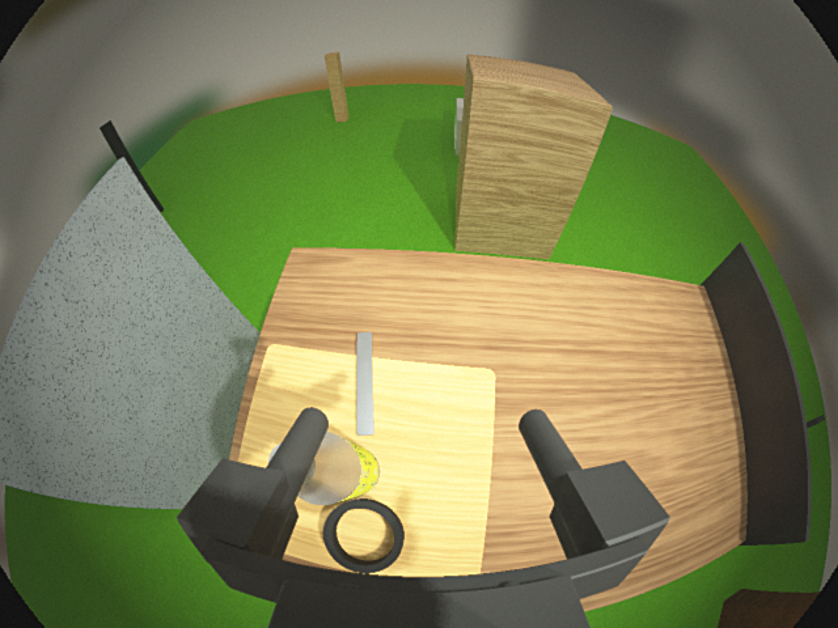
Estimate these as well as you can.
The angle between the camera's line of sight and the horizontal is 60 deg.
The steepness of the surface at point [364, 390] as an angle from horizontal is 0 deg.
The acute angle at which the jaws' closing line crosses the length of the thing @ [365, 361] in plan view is 85 deg.
